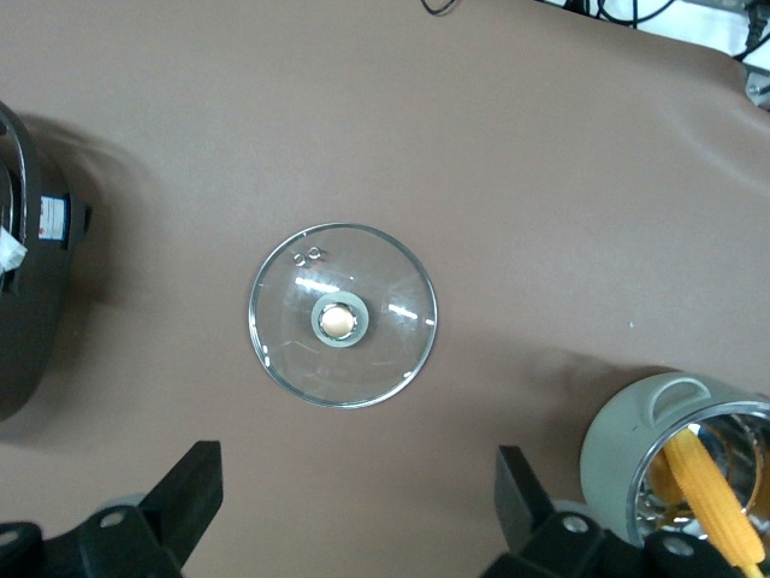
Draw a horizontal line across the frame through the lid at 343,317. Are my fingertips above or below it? below
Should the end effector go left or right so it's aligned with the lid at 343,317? left
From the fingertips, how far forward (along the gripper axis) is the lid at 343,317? 0.388 meters
